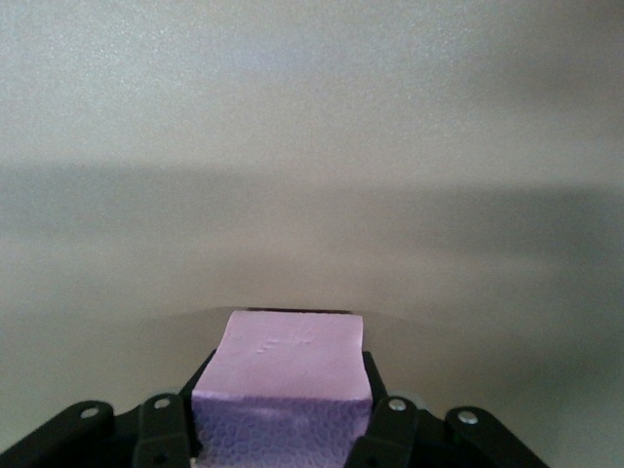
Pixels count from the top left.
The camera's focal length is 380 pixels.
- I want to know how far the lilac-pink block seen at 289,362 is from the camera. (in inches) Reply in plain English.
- It's roughly 5.2 inches from the lens.
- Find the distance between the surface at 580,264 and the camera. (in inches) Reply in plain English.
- That's 6.8 inches.
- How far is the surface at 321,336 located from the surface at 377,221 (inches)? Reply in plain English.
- ~2.2 inches
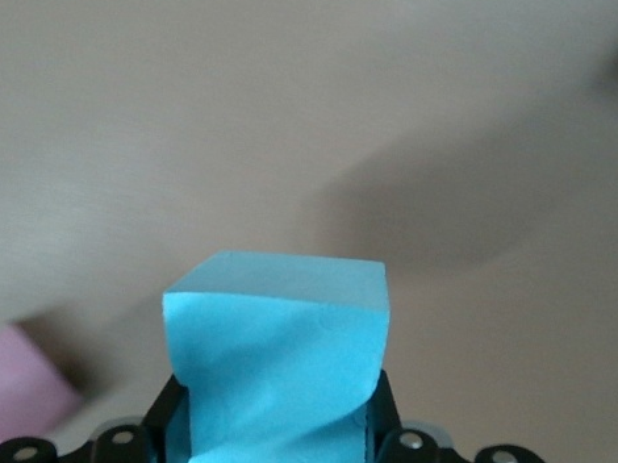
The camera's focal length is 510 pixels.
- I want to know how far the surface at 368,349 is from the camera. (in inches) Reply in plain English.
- It's roughly 5.2 inches from the lens.
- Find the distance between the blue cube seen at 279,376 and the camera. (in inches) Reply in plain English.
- That's 5.4 inches.
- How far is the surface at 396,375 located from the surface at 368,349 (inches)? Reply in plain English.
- ~7.3 inches
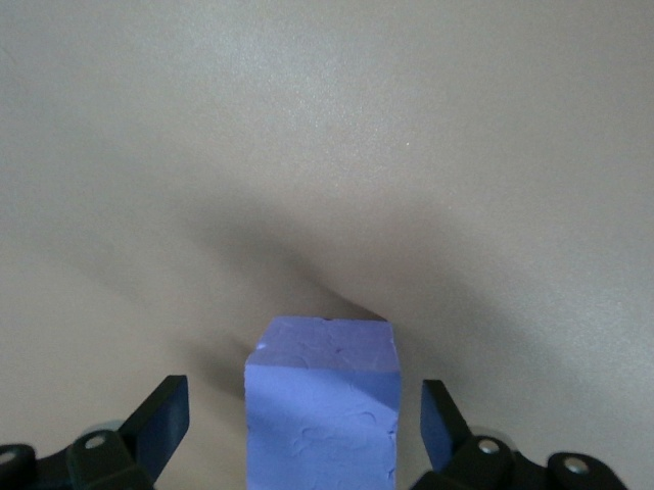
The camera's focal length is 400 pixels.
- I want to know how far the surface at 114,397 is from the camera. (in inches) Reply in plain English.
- It's roughly 8.7 inches from the lens.
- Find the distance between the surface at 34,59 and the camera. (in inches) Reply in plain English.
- That's 7.6 inches.
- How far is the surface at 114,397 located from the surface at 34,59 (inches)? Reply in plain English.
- ~7.1 inches
